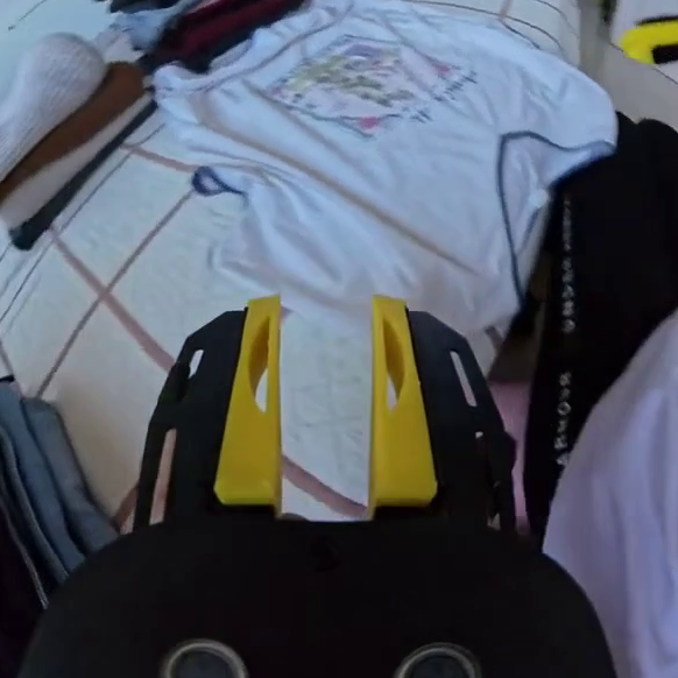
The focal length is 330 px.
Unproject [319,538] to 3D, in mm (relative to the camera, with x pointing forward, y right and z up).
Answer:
(53, -3, -36)

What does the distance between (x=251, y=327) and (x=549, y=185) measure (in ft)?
1.187

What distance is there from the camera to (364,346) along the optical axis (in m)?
0.249

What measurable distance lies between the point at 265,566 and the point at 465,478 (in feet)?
0.150

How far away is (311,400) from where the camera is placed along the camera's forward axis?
0.250 meters

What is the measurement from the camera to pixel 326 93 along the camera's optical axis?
34.1 centimetres

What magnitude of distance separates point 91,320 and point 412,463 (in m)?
0.384

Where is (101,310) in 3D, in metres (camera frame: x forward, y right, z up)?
(0.309, -0.267, 0.027)

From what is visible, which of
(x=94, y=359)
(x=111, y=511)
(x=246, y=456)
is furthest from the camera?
(x=94, y=359)

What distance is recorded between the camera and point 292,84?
0.363 meters

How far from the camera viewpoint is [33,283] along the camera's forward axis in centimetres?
36.0

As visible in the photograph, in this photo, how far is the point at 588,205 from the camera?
31.4 centimetres

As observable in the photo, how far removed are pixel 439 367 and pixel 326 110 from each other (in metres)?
0.368

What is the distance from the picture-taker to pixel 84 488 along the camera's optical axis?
9.46 inches

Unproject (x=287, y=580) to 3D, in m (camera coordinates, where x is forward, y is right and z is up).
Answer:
(0.046, -0.008, -0.040)

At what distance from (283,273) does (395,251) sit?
3.79 inches

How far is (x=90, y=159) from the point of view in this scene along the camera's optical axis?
0.389 meters

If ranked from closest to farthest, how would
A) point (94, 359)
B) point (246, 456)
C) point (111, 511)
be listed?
1. point (246, 456)
2. point (111, 511)
3. point (94, 359)

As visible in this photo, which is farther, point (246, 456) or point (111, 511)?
point (111, 511)

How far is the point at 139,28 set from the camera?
331 millimetres

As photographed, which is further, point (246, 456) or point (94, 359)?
point (94, 359)

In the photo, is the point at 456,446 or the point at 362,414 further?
the point at 362,414

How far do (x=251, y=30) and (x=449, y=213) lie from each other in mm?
593
